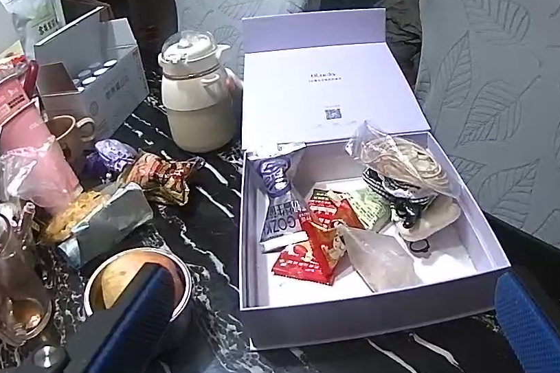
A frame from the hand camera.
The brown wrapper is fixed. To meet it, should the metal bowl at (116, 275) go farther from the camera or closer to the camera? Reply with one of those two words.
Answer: Farther.
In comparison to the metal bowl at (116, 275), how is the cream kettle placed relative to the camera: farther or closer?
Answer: Farther.
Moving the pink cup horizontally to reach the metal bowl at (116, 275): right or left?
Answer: Right.
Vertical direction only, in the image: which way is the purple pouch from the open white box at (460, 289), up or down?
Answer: Up.
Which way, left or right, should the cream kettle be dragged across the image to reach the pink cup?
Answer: Left.
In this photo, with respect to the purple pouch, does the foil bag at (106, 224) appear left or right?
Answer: Left.
